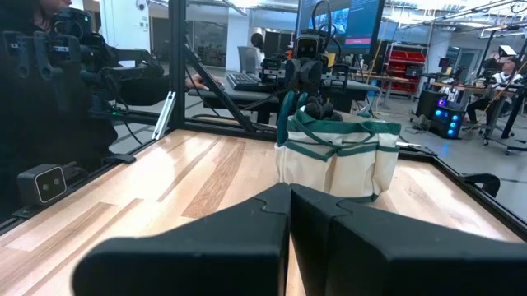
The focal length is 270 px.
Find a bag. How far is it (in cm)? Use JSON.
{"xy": [338, 155], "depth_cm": 42.9}
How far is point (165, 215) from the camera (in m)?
0.393
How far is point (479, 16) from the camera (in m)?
4.537
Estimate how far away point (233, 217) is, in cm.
6.0
